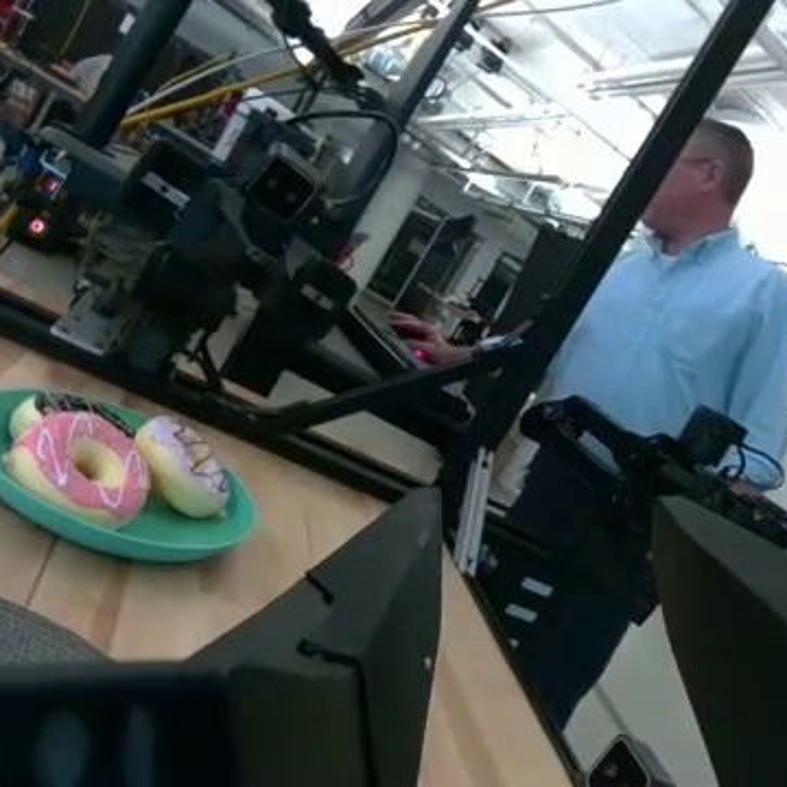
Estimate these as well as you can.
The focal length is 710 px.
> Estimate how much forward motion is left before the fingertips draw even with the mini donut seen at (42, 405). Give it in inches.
about 11.3 inches
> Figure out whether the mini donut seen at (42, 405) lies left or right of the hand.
left
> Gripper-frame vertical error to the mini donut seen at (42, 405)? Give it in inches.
down: 3.4 inches
